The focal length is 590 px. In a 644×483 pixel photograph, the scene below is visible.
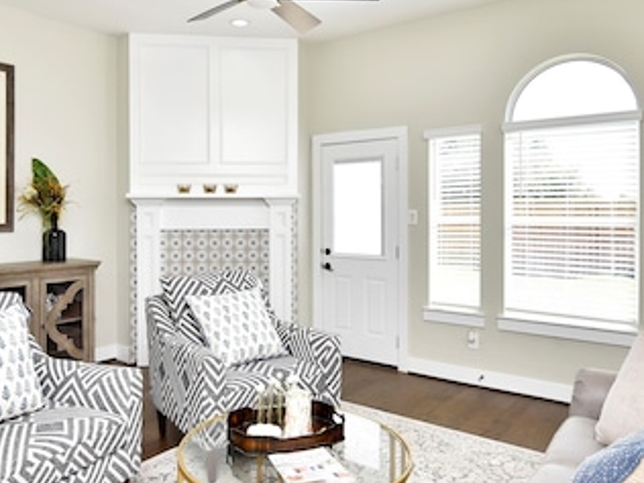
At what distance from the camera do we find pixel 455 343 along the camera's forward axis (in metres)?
4.76

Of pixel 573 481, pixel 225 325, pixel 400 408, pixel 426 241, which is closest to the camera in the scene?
pixel 573 481

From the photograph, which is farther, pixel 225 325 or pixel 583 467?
pixel 225 325

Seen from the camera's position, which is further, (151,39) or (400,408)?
(151,39)

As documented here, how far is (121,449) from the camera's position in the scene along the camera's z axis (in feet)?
7.75

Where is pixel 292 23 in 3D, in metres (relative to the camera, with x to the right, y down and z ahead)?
(-0.17, -1.19, 3.18)

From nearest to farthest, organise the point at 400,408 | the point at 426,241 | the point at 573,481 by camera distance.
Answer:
the point at 573,481 → the point at 400,408 → the point at 426,241

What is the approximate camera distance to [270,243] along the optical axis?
17.0ft

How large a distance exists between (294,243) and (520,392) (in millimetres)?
2150

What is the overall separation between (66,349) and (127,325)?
2.77 ft

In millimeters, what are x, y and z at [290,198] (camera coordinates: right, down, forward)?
(-294, -380, 5177)

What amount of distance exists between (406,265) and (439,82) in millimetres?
1492

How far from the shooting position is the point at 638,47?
3.96 m

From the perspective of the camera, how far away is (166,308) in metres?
3.49

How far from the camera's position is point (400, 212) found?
497 cm

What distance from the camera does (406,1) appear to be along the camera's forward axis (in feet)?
14.2

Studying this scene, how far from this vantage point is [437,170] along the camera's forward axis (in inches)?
190

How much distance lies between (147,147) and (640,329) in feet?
12.7

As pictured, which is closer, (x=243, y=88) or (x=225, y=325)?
(x=225, y=325)

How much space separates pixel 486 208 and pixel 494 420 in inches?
60.9

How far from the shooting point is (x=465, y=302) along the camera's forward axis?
4740 mm

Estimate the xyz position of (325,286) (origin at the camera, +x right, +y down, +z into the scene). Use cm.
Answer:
(1, 40, 544)

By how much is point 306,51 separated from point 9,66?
2.53 m
